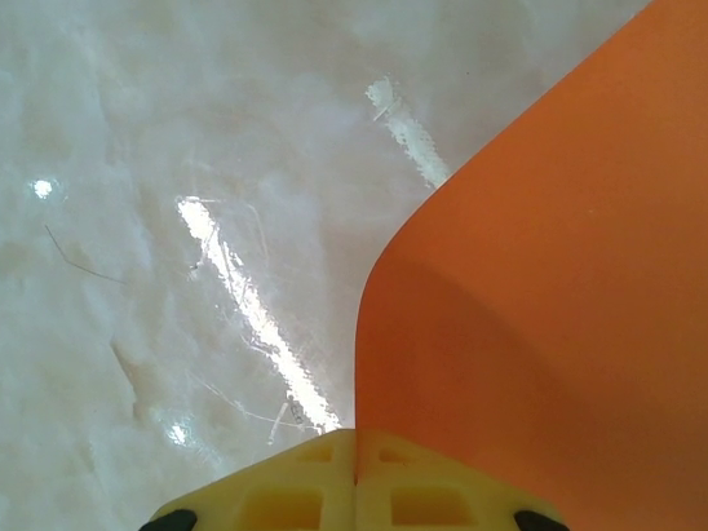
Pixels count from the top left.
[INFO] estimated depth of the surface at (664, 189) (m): 0.11
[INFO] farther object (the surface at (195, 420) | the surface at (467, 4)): surface at (195, 420)
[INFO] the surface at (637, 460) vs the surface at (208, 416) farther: surface at (208, 416)
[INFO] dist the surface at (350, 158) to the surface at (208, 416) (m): 0.09
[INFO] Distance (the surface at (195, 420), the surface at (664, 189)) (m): 0.14
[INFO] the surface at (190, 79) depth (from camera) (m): 0.15
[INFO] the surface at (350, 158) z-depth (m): 0.13
